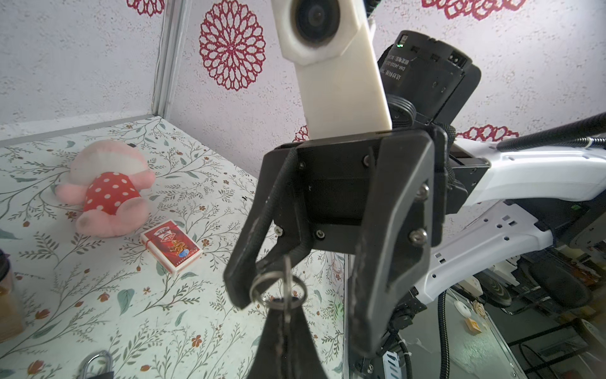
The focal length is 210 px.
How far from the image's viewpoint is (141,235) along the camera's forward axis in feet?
1.180

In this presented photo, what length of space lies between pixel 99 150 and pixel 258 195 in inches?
16.05

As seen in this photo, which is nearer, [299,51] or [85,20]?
[299,51]

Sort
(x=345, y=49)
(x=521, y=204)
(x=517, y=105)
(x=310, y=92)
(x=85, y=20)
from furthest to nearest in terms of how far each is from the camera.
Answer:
(x=517, y=105) → (x=85, y=20) → (x=521, y=204) → (x=310, y=92) → (x=345, y=49)

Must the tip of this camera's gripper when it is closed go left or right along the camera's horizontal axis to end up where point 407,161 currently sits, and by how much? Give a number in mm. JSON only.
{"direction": "right", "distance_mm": 52}

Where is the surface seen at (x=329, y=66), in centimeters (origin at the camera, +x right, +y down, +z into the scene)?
(2.3, -5.8, 10.8)

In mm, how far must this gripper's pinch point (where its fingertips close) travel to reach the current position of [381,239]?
54

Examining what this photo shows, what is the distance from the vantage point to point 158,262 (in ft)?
1.169

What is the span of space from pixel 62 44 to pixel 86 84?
93 millimetres

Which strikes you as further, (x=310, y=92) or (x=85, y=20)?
(x=85, y=20)

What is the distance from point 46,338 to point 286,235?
0.320 metres

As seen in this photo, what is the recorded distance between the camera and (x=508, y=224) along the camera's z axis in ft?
1.037

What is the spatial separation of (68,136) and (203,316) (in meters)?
0.473

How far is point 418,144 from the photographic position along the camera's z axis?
0.305ft

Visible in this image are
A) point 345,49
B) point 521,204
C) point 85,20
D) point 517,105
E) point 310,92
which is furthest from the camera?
point 517,105

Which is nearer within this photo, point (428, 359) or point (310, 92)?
point (310, 92)

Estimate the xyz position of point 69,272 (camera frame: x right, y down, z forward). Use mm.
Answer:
(-299, 110, 293)

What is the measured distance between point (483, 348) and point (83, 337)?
0.905 m

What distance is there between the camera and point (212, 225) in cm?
46.7

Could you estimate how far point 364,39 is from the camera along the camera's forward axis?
96mm

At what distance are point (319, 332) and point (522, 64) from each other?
694mm

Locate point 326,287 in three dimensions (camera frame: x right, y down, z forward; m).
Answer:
(0.096, 0.217, 0.491)

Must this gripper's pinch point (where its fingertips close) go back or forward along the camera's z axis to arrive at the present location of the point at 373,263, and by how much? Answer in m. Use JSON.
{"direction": "back", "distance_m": 0.030}

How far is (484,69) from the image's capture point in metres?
0.488

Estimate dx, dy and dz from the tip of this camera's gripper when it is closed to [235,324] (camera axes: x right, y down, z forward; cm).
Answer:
(-8.0, 15.6, 24.9)

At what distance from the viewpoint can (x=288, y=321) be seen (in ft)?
0.247

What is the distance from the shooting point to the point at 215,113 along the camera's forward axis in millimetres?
701
